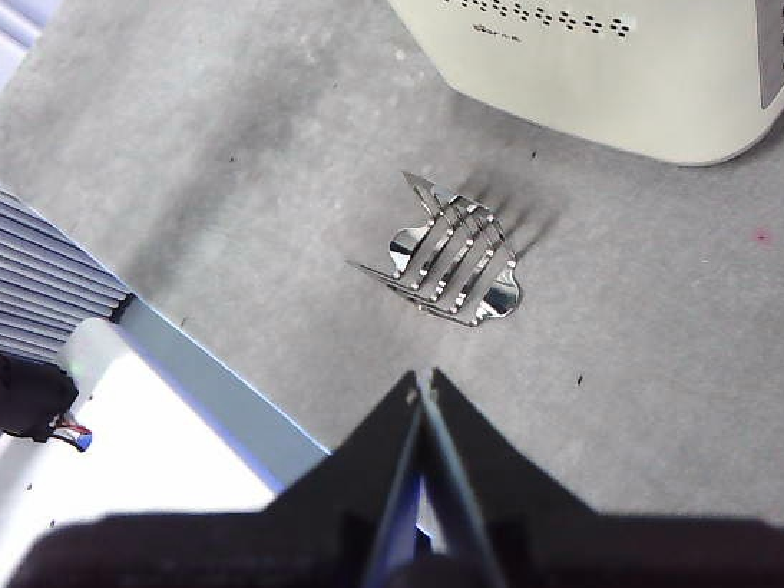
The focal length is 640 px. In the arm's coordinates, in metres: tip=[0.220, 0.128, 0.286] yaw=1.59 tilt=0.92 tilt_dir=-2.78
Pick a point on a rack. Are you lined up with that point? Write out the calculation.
Rack: pixel (446, 251)
Where the gripper would land if it went straight down: (627, 535)
Gap right in the picture ≈ -0.099 m
Gap up in the picture ≈ 0.190 m
Picture right, in the arm's axes = (cos(yaw), sin(yaw)) = (cos(1.59), sin(1.59)) = (-0.019, 1.000)
Picture up, in the arm's axes = (-sin(yaw), cos(yaw)) = (-1.000, -0.019)
Move = gap right * picture right + gap up * picture up = -0.099 * (-0.019, 1.000) + 0.190 * (-1.000, -0.019) = (-0.188, -0.103) m
Goal = tip + move = (0.220, 0.128) + (-0.188, -0.103) = (0.032, 0.025) m
Length of the move = sqrt((-0.188)^2 + (-0.103)^2) = 0.214 m
Lined up (within 0.02 m)? 0.214 >= 0.02, so no
